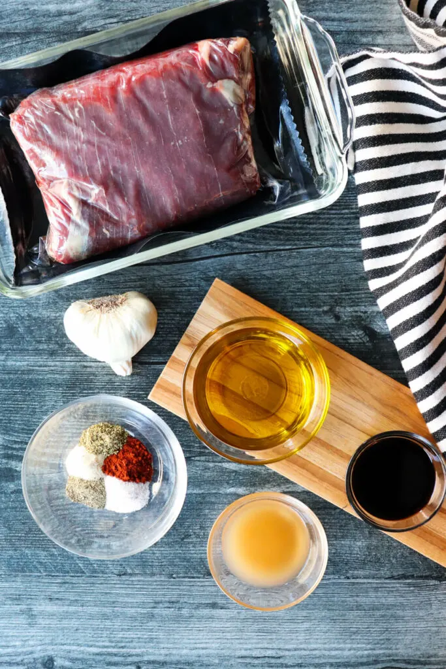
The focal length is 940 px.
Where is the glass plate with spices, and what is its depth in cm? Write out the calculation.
Pixel: (119, 473)
Opposite edges: (30, 441), (178, 512)
Span in the image = √((178 − 30)² + (512 − 441)²) = 164 px
Physical span ≈ 11.9 cm
Depth = focal length × physical span ÷ span in the image = 940 × 11.9 ÷ 164 = 68.2 cm
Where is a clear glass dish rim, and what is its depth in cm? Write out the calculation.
Pixel: (178, 460)
Opposite edges: (34, 431), (184, 501)
Span in the image = √((184 − 34)² + (501 − 431)²) = 166 px
Physical span ≈ 11.8 cm
Depth = focal length × physical span ÷ span in the image = 940 × 11.8 ÷ 166 = 66.8 cm
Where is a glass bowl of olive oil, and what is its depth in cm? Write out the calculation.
Pixel: (256, 390)
Opposite edges: (189, 422), (322, 358)
Span in the image = √((322 − 189)² + (422 − 358)²) = 148 px
Physical span ≈ 10.4 cm
Depth = focal length × physical span ÷ span in the image = 940 × 10.4 ÷ 148 = 66.1 cm
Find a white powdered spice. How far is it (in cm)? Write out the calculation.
Pixel: (125, 495)
Opposite edges: (106, 492), (147, 498)
Span in the image = √((147 − 106)² + (498 − 492)²) = 41 px
Physical span ≈ 3.0 cm
Depth = focal length × physical span ÷ span in the image = 940 × 3.0 ÷ 41 = 68.8 cm
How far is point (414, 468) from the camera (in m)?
0.657
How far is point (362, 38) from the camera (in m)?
0.662
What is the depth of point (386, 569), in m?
0.682
